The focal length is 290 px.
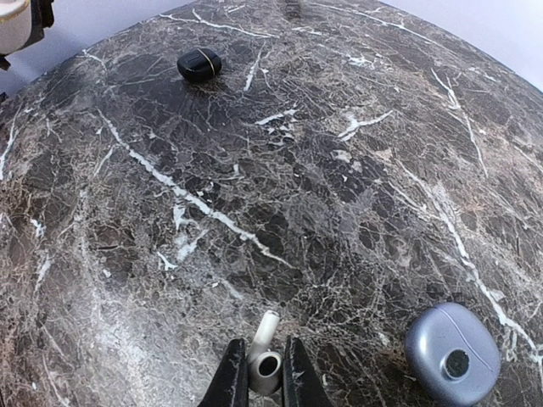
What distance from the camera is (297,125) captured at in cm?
24.0

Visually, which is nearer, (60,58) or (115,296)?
(115,296)

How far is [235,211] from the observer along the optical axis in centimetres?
19.8

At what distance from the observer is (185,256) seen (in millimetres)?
182

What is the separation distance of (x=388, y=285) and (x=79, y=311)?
0.203 m

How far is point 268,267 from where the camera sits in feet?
0.570

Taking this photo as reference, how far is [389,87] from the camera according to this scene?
10.49 inches

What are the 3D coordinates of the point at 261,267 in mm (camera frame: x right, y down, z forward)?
(-1, 38, 174)

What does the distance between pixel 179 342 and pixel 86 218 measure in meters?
0.128

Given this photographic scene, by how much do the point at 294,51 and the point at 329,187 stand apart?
0.206 metres

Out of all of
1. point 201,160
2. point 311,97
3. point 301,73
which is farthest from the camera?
point 301,73

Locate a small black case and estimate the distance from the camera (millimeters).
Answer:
(199, 64), 278 millimeters

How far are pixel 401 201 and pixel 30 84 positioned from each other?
0.597 m

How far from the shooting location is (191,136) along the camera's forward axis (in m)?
0.243

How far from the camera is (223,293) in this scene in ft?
0.545

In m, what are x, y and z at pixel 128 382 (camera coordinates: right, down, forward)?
(-0.080, 0.105, 0.137)

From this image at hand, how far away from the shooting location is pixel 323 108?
25.1cm

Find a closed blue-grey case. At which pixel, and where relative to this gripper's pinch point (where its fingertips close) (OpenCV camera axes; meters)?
[454,354], offset (0.095, 0.023, 0.017)

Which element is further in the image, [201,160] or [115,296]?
[201,160]
